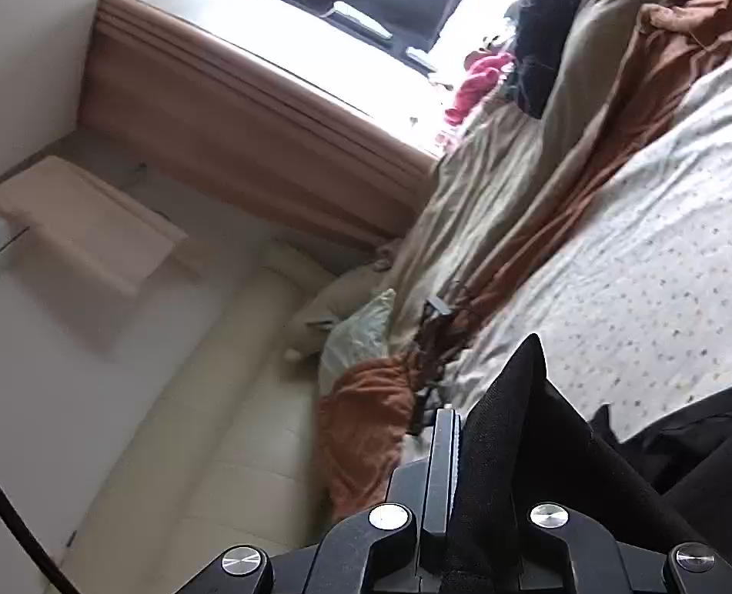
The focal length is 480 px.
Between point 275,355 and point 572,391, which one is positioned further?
point 275,355

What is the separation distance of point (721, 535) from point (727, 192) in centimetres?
34.7

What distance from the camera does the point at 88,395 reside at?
4.788 ft

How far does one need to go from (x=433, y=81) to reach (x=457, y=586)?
97.83 inches

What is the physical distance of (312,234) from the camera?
1998 mm

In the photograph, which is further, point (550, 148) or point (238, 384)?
point (238, 384)

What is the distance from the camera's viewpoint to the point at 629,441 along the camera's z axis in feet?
1.119

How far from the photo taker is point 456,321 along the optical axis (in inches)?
40.96

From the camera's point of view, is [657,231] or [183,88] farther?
[183,88]

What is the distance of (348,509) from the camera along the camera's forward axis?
110.4cm

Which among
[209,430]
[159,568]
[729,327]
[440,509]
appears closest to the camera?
[440,509]

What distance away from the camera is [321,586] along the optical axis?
0.065 meters

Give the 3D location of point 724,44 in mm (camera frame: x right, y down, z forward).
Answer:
(482, -369, 457)

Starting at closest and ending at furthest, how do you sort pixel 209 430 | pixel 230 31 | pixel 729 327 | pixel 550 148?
pixel 729 327 < pixel 550 148 < pixel 209 430 < pixel 230 31

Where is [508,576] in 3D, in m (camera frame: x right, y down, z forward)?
(0.022, 0.048, 0.069)

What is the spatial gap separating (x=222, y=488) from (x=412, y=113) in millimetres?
1493

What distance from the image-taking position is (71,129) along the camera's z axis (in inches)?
77.69

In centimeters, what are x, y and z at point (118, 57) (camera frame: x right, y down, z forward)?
(-114.2, -102.1, 169.4)

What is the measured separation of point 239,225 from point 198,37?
2.897 ft

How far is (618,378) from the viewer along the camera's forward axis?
1.383 feet

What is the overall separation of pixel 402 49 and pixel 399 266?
4.833 ft

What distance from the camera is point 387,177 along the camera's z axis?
5.625 feet

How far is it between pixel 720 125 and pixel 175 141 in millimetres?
2002
